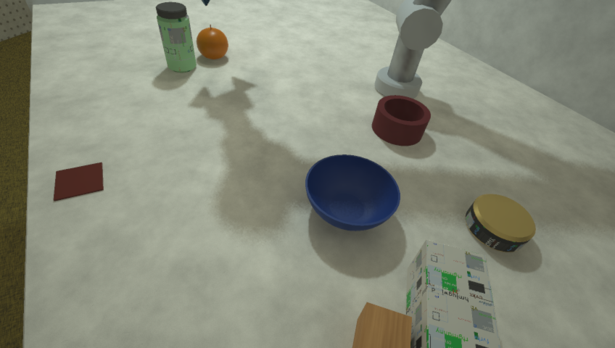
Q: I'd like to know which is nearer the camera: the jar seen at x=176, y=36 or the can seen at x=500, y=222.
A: Between the jar seen at x=176, y=36 and the can seen at x=500, y=222, the one more in the foreground is the can.
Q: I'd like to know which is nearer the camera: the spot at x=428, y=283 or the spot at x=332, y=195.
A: Between the spot at x=428, y=283 and the spot at x=332, y=195, the one more in the foreground is the spot at x=428, y=283.
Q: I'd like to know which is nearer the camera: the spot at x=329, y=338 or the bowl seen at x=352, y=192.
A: Between the spot at x=329, y=338 and the bowl seen at x=352, y=192, the one more in the foreground is the spot at x=329, y=338.
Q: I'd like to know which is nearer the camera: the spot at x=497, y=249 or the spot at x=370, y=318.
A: Between the spot at x=497, y=249 and the spot at x=370, y=318, the one more in the foreground is the spot at x=370, y=318.
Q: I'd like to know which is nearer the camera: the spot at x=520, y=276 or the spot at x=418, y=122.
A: Between the spot at x=520, y=276 and the spot at x=418, y=122, the one more in the foreground is the spot at x=520, y=276.
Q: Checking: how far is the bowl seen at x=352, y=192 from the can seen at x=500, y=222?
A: The bowl seen at x=352, y=192 and the can seen at x=500, y=222 are 0.208 m apart.
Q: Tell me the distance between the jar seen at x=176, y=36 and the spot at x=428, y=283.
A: Measured in 3D, the distance from the jar seen at x=176, y=36 to the spot at x=428, y=283 is 0.641 m.
